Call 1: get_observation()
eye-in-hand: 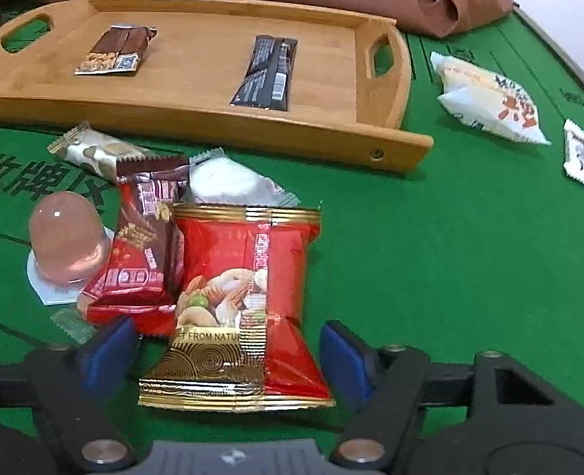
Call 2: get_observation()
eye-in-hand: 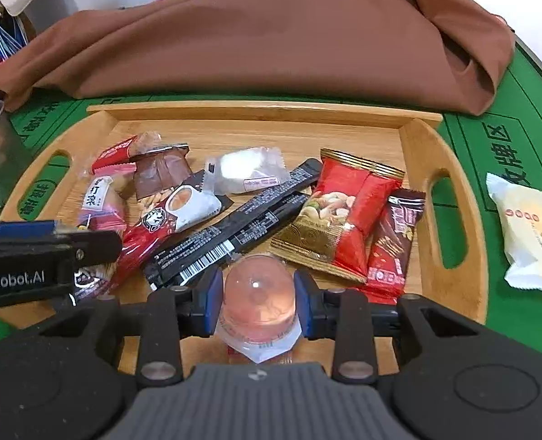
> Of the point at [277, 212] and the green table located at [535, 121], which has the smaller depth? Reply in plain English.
The closer one is the point at [277, 212].
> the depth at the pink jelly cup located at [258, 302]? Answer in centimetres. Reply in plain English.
About 13.1 cm.
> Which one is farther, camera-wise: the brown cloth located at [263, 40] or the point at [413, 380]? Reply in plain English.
The brown cloth located at [263, 40], I'd say.
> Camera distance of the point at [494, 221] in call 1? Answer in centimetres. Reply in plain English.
24.2 cm, roughly.
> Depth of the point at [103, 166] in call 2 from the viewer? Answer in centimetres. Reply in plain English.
About 26.5 cm from the camera.
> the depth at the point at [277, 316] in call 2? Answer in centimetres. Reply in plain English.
It's 13.1 cm away.
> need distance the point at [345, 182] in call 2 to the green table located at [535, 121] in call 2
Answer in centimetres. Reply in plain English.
It's about 32.6 cm.
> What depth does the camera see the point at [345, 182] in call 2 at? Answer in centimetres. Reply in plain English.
That's 20.6 cm.
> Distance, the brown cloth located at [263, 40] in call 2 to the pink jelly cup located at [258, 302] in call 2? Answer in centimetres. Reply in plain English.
~33.5 cm
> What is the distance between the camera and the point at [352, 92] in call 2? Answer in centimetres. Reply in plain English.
Looks like 33.1 cm.
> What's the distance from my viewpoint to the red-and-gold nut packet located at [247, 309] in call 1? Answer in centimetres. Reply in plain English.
Looks like 14.1 cm.
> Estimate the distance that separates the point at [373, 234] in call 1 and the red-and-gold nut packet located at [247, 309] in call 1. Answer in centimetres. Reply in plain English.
Close to 10.3 cm.
